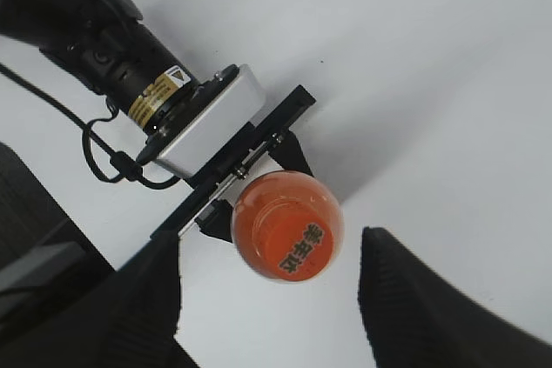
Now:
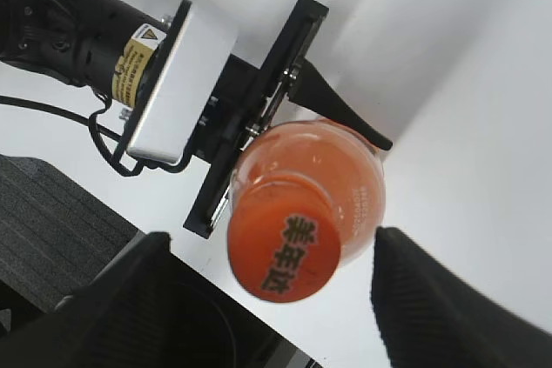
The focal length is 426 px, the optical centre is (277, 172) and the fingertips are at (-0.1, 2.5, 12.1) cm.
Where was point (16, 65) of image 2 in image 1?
[53, 60]
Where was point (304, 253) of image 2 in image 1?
[311, 249]
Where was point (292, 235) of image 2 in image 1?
[308, 235]
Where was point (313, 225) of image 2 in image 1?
[321, 233]
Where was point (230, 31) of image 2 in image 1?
[260, 98]
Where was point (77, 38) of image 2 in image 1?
[118, 58]
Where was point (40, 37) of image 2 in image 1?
[88, 46]
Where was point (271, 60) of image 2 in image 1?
[265, 124]
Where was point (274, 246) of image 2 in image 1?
[296, 239]
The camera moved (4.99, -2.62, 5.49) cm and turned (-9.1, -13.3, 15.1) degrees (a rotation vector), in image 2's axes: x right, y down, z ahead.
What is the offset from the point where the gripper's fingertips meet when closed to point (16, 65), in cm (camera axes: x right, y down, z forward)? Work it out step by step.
Match in image 1: (53, 60)
Lens distortion: small
With the camera's turn undone = (53, 60) rotated by (9.1, 13.3, -15.1) degrees = (132, 47)
Shift in x = 132 - 16 = 116 px
Pixels from centre = 132 - 277 = -145 px
Depth = (focal length * move right - pixels from centre * move ahead) / shift = (426 * 4.99 - (-145) * 5.49) / 116 = (2125.74 - (-796.05)) / 116 = 2921.79 / 116 = 25.2 cm
Right of the camera ~ -15.2 cm
Down from the camera ~ -6.3 cm
From the fingertips = (right, down, depth) - fingertips = (-15.2, -6.3, 25.2) - (-0.1, 2.5, 12.1) = (-15.1, -8.8, 13.1) cm
If I closed now, would that point be between the fingertips? no
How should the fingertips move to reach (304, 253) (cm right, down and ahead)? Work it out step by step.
Match in image 1: (311, 249)
Lens distortion: small
With the camera's turn undone = (311, 249) rotated by (9.1, 13.3, -15.1) degrees = (423, 158)
Shift in x = 423 - 304 = 119 px
Pixels from centre = 423 - 277 = 146 px
Depth = (focal length * move right - pixels from centre * move ahead) / shift = (426 * 4.99 - 146 * 5.49) / 119 = (2125.74 - 801.54) / 119 = 1324.2 / 119 = 11.1 cm
Right of the camera = (x - centre x) * depth / focal length = (304 - 277) * 11.1 / 426 = 0.7 cm
Down from the camera = (y - centre y) * depth / focal length = (253 - 172) * 11.1 / 426 = 2.1 cm
From the fingertips = (right, down, depth) - fingertips = (0.7, 2.1, 11.1) - (-0.1, 2.5, 12.1) = (0.8, -0.4, -1.0) cm
If I closed now, would that point be between the fingertips? yes
